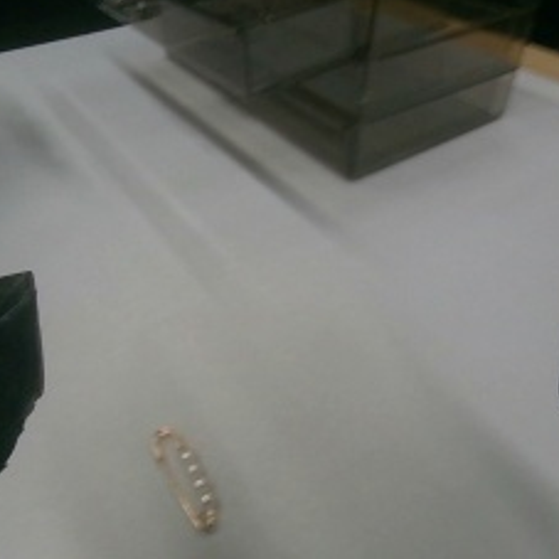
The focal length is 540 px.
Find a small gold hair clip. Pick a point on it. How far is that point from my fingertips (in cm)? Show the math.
Where the fingertips would meet: pixel (287, 294), depth ≈ 11.2 cm
Small gold hair clip: pixel (185, 478), depth ≈ 17.8 cm
Ahead = object depth - fingertip depth = 17.8 - 11.2 = 6.6 cm
Right of the fingertips ≈ -2.9 cm
Down from the fingertips ≈ 6.6 cm
Straight-line distance = √(ahead² + right² + down²) = √(6.6² + (-2.9)² + 6.6²) = 9.8 cm
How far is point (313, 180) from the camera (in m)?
0.31
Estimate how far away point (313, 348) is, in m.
0.22
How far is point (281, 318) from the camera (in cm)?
23.0
